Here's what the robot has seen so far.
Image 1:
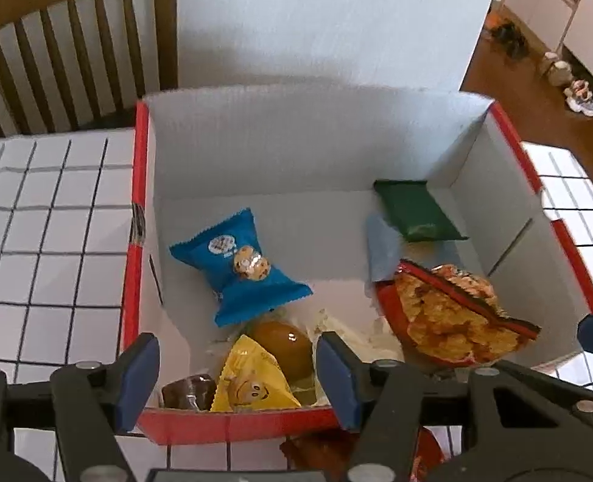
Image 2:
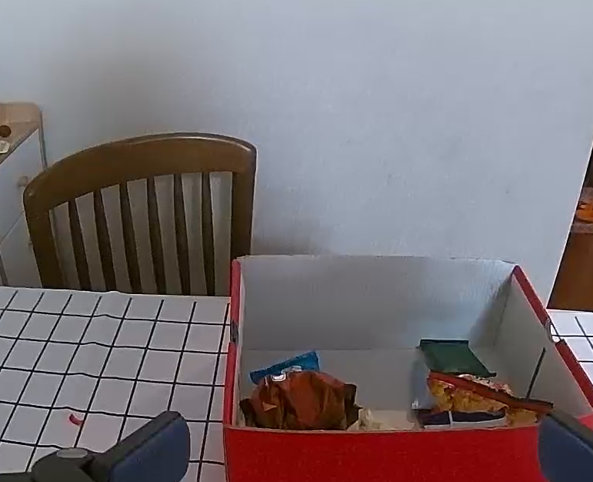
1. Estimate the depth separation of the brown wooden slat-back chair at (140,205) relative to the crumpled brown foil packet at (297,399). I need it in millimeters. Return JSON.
{"result_mm": 689}
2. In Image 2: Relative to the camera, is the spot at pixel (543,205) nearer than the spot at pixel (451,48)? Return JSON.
{"result": false}
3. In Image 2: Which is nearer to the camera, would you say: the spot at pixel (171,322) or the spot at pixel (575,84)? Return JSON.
{"result": "spot at pixel (171,322)"}
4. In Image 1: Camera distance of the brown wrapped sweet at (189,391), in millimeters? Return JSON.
{"result_mm": 266}
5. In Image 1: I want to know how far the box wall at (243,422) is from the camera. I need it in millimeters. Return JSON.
{"result_mm": 203}
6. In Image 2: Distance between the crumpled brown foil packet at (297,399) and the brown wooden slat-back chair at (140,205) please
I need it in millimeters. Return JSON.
{"result_mm": 779}
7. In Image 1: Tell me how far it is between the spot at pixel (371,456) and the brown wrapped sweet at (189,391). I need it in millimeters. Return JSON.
{"result_mm": 221}
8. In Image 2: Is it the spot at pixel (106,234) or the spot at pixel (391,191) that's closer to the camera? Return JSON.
{"result": "spot at pixel (106,234)"}
